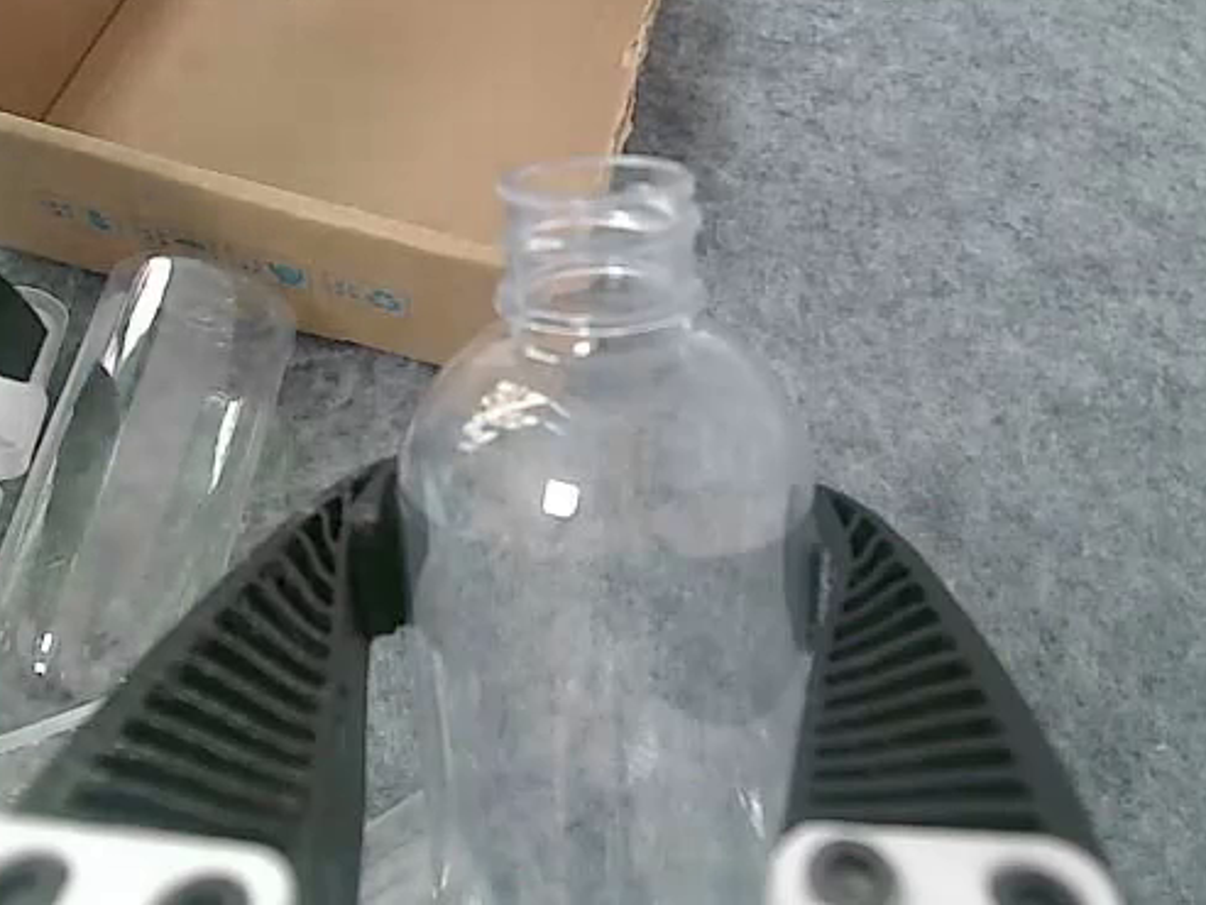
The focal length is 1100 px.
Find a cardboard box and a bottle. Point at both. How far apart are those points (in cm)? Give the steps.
Cardboard box: at (106, 103), depth: about 31.9 cm
Bottle: at (605, 458), depth: about 11.4 cm
Difference across the image: about 16.1 cm
Depth difference = 31.9 - 11.4 = 20.5 cm
Distance = sqrt(difference across the image^2 + depth difference^2) = sqrt(16.1^2 + 20.5^2) = 26.1 cm
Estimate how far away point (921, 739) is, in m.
0.09
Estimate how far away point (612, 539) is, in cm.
11.3
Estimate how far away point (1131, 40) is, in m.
0.37
